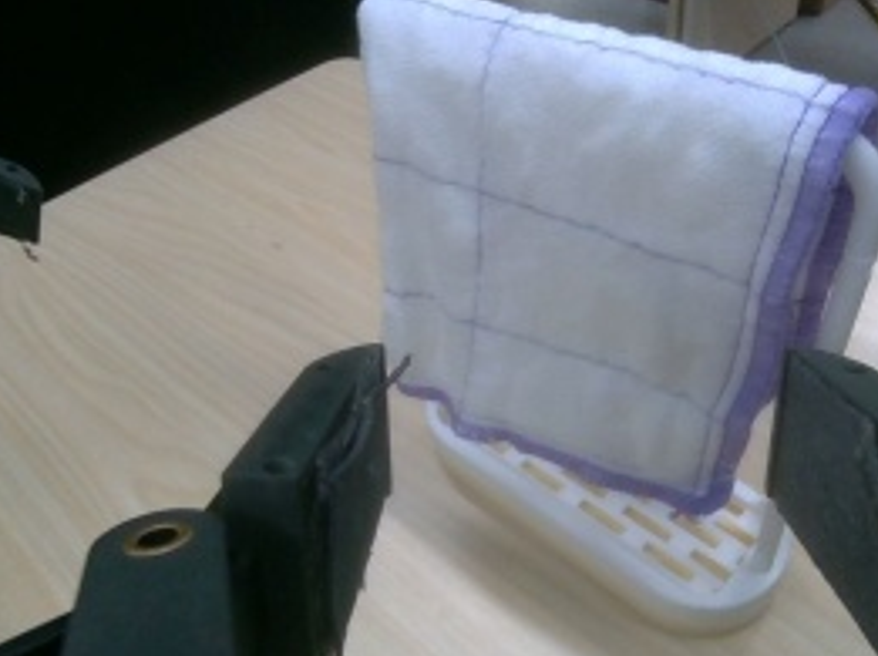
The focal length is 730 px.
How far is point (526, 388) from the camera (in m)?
0.228
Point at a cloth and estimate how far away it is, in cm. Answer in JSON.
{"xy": [617, 200], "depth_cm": 17.6}
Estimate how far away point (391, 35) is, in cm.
19.8
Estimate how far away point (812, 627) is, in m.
0.268
